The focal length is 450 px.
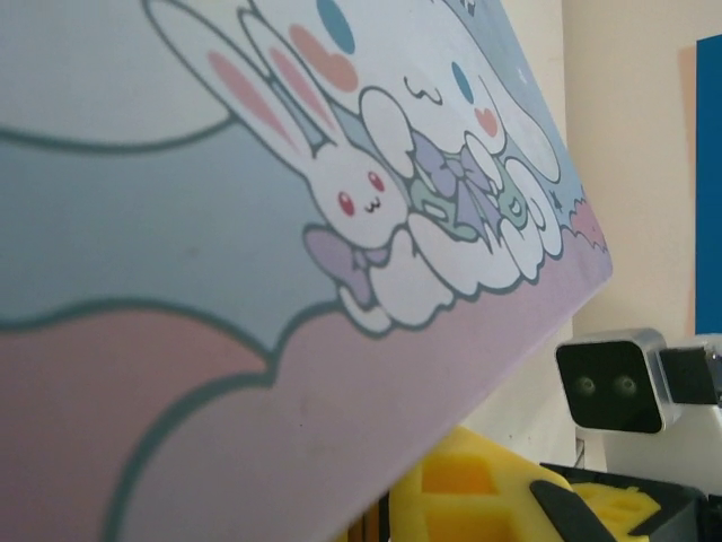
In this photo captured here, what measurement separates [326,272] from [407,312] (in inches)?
0.62

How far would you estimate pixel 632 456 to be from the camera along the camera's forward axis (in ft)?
0.643

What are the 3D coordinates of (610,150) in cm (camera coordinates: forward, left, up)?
(54.4, -30.8, 14.8)

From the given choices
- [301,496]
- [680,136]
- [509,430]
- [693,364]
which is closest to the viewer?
[301,496]

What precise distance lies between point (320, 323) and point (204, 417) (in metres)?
0.018

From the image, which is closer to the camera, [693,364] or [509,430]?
[693,364]

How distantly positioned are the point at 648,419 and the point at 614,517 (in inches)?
2.25

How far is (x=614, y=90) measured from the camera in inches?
21.03

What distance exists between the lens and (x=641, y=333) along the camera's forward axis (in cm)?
19.0

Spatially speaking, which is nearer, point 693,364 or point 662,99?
point 693,364

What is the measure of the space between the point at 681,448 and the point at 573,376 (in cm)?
4.9

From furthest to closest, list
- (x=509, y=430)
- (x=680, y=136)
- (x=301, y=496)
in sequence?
(x=680, y=136)
(x=509, y=430)
(x=301, y=496)

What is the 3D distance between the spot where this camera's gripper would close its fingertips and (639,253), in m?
0.565

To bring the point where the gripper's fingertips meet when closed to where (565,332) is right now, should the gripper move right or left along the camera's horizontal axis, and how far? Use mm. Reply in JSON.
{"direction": "right", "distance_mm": 245}

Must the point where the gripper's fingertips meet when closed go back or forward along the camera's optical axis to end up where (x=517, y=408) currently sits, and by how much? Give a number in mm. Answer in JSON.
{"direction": "forward", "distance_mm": 303}

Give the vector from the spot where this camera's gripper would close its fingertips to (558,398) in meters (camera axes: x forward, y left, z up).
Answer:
(0.415, -0.226, -0.112)

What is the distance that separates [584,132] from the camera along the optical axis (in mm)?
556

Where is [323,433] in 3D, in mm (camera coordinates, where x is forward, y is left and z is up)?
(51, 4, -19)

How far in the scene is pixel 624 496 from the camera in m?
0.160

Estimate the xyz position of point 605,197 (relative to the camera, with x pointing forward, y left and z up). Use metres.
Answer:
(0.553, -0.306, 0.092)

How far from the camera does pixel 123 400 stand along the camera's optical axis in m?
0.038

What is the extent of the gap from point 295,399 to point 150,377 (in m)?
0.016

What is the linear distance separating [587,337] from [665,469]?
0.062 metres

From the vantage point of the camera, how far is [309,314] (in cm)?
5.5

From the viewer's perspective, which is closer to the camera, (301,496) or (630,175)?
(301,496)

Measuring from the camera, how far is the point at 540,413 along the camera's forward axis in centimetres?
45.5

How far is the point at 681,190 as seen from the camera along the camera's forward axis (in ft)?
1.672
